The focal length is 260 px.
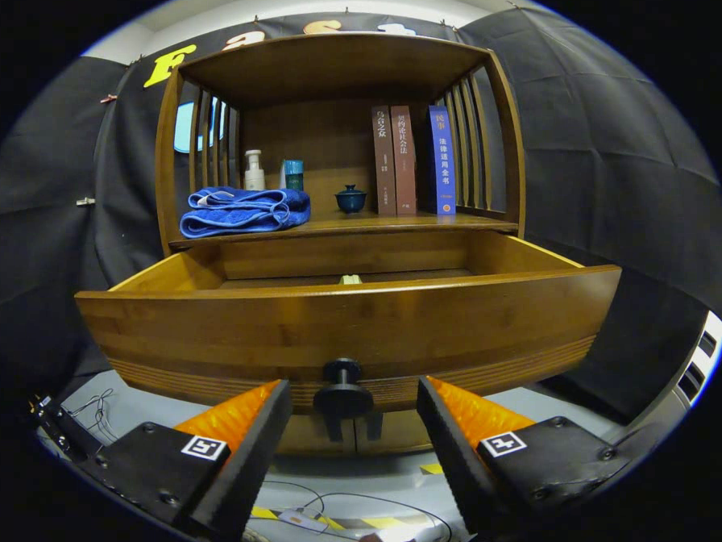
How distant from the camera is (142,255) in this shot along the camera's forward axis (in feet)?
2.97

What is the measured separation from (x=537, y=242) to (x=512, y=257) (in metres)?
0.67

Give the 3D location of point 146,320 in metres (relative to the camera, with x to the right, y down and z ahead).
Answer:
(-0.167, 0.043, 0.152)

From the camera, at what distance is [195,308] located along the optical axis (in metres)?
0.15

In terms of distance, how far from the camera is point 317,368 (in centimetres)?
16.7

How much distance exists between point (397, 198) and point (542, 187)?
0.65 metres

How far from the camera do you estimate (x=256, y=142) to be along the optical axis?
57.4cm

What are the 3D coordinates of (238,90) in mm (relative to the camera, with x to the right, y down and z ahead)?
(-270, -469, 406)

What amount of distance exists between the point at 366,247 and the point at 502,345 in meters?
0.32

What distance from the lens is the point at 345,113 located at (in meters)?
0.57

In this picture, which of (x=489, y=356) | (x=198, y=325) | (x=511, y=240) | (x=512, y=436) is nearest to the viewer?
(x=512, y=436)

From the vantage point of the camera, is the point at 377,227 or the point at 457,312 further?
the point at 377,227

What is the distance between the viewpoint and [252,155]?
0.48 meters

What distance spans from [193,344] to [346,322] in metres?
0.12

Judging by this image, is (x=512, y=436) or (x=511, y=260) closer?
(x=512, y=436)

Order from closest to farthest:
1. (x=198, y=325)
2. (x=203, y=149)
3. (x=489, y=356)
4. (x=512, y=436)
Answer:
(x=512, y=436) → (x=198, y=325) → (x=489, y=356) → (x=203, y=149)

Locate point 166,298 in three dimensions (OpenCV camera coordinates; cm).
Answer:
(-13.6, 2.2, 14.7)

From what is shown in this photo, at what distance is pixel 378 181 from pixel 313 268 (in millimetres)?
232

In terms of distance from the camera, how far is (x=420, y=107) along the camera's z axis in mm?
569

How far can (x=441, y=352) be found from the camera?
0.17m

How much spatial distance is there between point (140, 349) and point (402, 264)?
0.42 m

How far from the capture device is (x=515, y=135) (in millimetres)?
294
